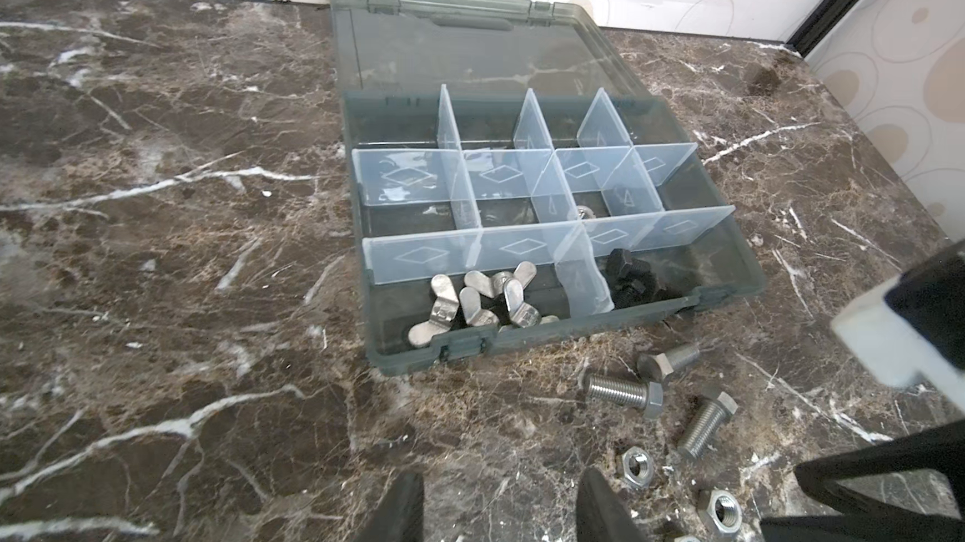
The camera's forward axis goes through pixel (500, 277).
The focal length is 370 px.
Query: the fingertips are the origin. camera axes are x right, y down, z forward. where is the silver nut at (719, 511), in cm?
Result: (15.1, 9.8, 15.9)
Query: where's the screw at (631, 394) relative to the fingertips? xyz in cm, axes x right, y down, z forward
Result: (9.2, 2.4, 16.4)
